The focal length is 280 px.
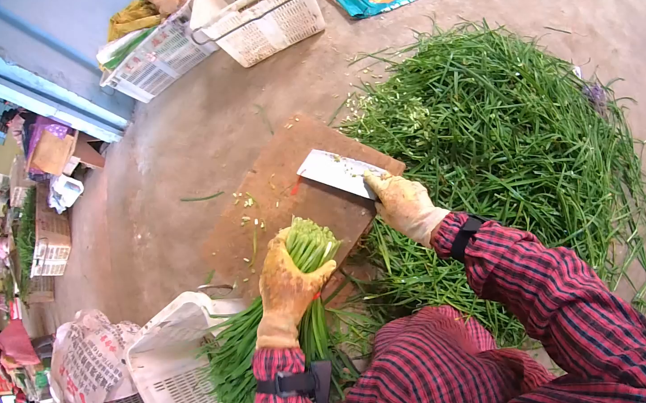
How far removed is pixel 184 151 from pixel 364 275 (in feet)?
3.134

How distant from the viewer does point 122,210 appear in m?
1.262

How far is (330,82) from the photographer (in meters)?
0.943

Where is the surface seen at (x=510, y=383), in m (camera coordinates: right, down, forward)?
(0.255, 0.246, 0.248)

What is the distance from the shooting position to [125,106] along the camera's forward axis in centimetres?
133.7

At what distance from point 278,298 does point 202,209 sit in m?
0.776

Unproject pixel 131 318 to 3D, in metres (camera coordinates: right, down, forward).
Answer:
(-0.993, 0.566, 1.060)

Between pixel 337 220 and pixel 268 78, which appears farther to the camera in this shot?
pixel 268 78

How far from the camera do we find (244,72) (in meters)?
1.118

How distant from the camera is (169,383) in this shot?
66.2 cm

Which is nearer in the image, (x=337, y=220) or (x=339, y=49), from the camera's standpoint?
(x=337, y=220)

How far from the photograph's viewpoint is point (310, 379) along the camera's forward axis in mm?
309

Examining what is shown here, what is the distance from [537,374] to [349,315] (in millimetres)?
543

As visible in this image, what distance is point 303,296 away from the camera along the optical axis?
0.366 metres

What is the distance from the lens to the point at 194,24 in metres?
0.791

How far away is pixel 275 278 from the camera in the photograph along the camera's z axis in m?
0.375

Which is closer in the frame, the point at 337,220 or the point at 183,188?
the point at 337,220

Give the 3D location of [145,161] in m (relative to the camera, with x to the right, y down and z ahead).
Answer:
(-0.970, -0.236, 1.266)

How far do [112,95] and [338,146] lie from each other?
1.476m

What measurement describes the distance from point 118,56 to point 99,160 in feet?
3.403

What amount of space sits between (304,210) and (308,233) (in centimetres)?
18.0

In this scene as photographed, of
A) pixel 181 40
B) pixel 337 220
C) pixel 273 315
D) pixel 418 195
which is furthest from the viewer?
pixel 181 40

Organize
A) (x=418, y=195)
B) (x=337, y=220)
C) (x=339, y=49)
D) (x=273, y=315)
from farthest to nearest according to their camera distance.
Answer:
(x=339, y=49) > (x=337, y=220) > (x=418, y=195) > (x=273, y=315)
